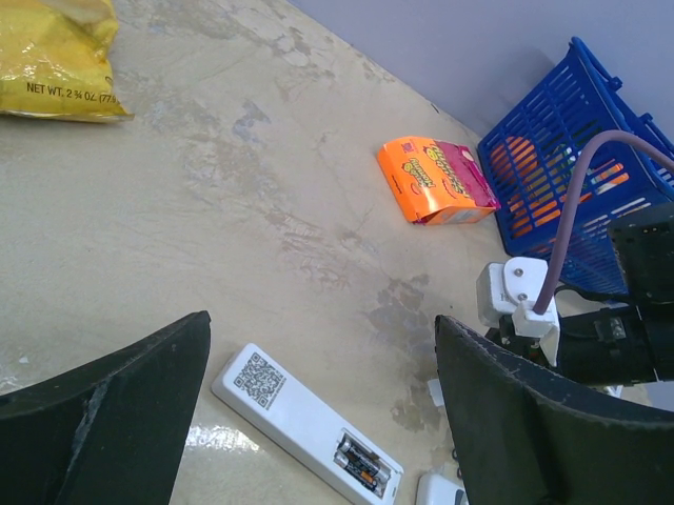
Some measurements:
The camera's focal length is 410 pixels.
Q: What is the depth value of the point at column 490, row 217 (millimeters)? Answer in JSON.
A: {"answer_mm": 626}
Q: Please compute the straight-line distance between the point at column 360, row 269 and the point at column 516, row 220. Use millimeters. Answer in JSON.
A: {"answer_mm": 321}
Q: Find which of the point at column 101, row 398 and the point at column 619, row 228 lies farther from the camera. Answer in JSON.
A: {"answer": "point at column 619, row 228"}
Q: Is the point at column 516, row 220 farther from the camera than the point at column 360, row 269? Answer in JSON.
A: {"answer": true}
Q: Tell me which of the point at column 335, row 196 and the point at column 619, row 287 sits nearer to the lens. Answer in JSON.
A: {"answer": "point at column 335, row 196"}
